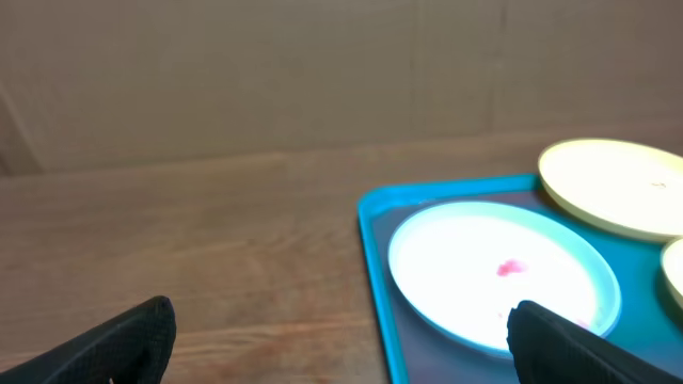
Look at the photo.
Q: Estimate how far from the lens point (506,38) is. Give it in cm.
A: Depth: 56.0 centimetres.
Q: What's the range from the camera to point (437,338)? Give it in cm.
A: The depth is 26.7 centimetres.
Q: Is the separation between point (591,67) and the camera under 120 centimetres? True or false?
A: true
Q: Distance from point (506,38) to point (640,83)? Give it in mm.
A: Looks like 282 millimetres.
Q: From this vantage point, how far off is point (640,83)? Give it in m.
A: Looks like 0.618 metres.
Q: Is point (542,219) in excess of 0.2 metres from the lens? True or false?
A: true
